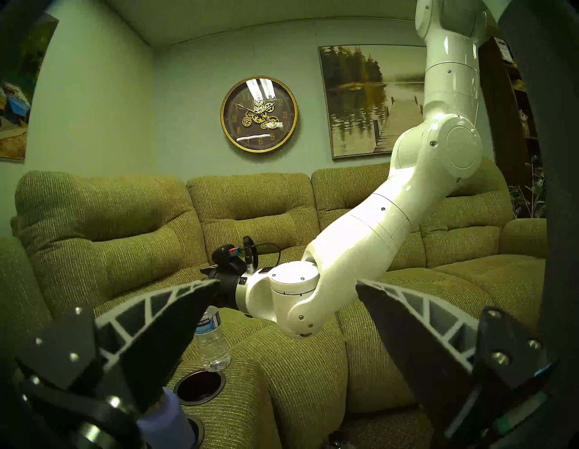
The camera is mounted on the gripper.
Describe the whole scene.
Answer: A white robot arm reaches in from the upper right in front of a large olive-green sectional sofa. Behind it, a round clock and framed pictures hang on a pale wall, and a clear bottle stands near the cup holders at the lower left. Dark gripper fingers with pale lattice-like pads frame the view on both sides.
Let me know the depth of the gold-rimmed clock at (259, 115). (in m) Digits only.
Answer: 1.65
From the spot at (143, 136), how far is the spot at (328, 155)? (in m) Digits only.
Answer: 1.46
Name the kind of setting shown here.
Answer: A living room or lounge area
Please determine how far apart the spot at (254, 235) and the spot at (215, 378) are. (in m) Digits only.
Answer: 0.76
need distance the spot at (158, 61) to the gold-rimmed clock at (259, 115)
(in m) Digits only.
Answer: 1.13
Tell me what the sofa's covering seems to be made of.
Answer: It seems to be covered in a ribbed, textured fabric.
